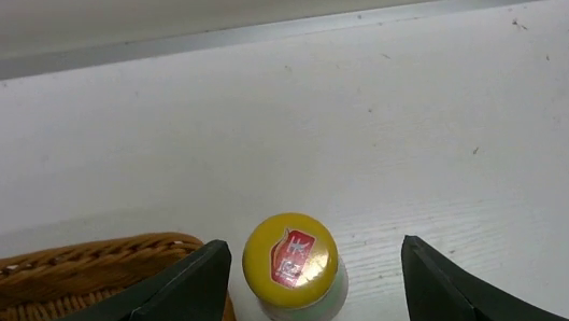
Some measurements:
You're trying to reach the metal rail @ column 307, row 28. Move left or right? For the metal rail @ column 307, row 28, it's left.
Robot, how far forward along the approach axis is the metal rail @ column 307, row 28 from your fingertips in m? About 0.291 metres.
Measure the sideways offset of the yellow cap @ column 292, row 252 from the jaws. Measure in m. 0.008 metres left or so.
